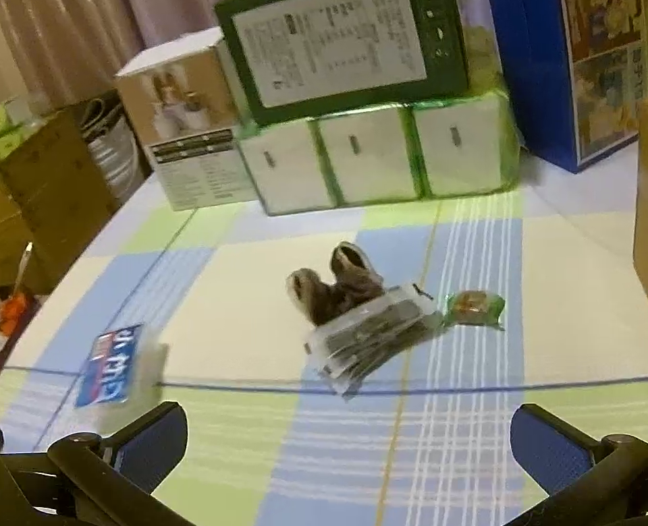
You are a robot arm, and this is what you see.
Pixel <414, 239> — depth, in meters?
0.422

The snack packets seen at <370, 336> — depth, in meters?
0.320

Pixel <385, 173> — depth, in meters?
0.459

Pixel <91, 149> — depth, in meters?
1.374

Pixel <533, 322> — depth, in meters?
0.314

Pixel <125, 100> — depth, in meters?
0.510

